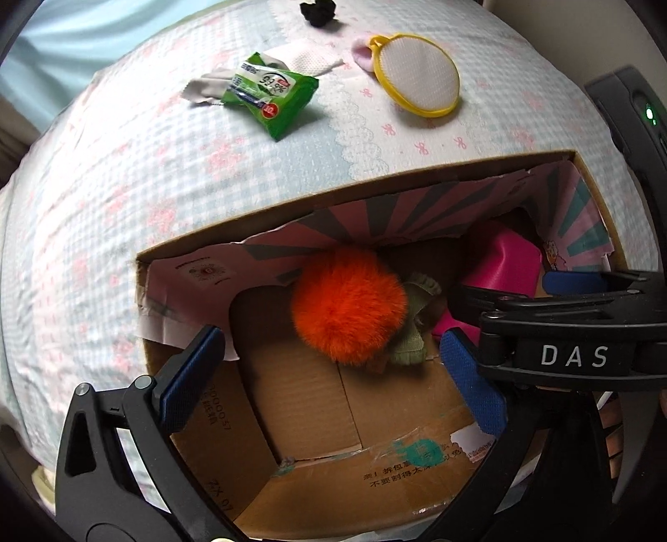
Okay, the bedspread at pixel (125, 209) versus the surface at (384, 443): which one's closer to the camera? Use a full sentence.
Of the bedspread at pixel (125, 209) and the surface at (384, 443), the lower depth value goes to the surface at (384, 443).
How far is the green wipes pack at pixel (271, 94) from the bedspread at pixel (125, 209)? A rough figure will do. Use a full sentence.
The actual distance between the green wipes pack at pixel (271, 94) and the bedspread at pixel (125, 209) is close to 22 cm.
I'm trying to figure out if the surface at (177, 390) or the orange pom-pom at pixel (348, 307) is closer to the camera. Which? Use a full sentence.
Of the surface at (177, 390) and the orange pom-pom at pixel (348, 307), the lower depth value goes to the surface at (177, 390).
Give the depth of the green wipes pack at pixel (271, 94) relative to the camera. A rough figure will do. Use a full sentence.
The green wipes pack at pixel (271, 94) lies at roughly 22 cm from the camera.
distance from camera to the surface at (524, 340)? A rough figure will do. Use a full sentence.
The surface at (524, 340) has a depth from the camera of 6 cm.
